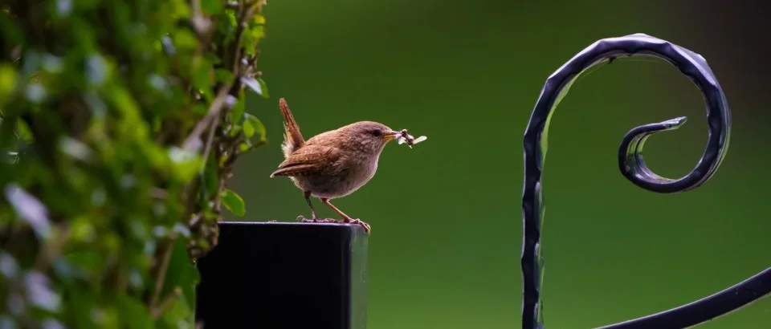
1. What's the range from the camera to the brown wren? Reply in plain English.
The camera is separated from the brown wren by 0.717 m.
